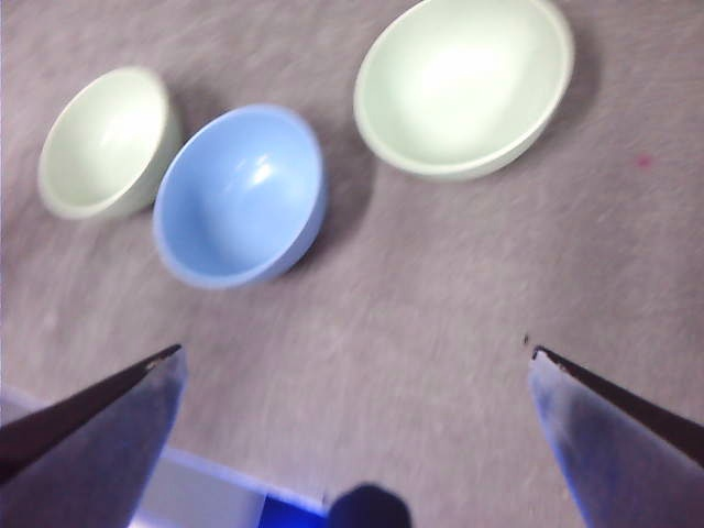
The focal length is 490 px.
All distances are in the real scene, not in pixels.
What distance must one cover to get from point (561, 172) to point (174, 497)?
33.0cm

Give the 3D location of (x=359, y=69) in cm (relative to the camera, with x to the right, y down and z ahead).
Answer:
(-0.1, -16.3, 42.1)

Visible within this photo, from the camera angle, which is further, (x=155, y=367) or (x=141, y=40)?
(x=141, y=40)

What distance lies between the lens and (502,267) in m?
0.327

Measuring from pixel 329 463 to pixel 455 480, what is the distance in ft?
0.908

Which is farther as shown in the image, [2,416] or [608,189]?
[2,416]

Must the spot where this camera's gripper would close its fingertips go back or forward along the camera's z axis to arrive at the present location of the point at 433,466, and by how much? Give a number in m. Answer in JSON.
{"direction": "back", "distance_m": 0.048}

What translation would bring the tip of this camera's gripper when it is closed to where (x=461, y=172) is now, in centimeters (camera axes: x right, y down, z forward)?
(6.3, -8.2, 17.5)

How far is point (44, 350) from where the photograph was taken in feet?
1.484

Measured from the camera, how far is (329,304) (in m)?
0.366

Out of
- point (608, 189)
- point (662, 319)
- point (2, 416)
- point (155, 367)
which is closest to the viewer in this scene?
point (155, 367)

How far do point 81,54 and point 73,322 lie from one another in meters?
0.322

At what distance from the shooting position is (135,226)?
46.2 cm

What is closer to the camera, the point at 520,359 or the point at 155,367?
the point at 155,367

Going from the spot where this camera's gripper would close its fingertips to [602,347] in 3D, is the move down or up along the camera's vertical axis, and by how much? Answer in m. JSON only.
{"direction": "down", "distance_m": 0.024}

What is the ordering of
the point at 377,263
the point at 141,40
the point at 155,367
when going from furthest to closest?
the point at 141,40 > the point at 377,263 > the point at 155,367

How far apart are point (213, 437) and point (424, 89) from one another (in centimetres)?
29.9

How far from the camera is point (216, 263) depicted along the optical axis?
38.5 cm

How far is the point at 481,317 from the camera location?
32.3 cm

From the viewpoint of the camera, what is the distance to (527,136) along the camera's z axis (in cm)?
28.4

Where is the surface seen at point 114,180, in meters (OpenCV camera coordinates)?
(-0.235, -0.078, 0.476)

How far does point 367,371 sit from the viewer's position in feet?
1.116

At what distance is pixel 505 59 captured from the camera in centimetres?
34.7

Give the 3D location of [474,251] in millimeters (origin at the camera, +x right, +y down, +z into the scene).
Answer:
(78, -8, 338)

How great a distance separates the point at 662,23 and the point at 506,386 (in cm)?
26.7

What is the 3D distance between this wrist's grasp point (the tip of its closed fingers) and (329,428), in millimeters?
223

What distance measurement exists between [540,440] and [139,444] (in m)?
0.258
